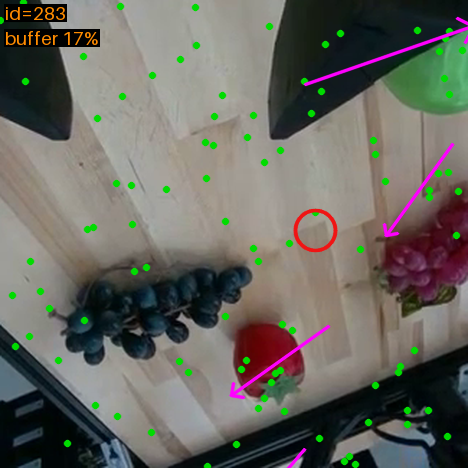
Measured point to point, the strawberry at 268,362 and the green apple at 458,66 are twenty-eight centimetres apart.
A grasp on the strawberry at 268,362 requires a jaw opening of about six centimetres.
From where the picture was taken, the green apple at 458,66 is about twenty-five centimetres away.
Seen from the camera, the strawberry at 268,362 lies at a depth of forty-one centimetres.
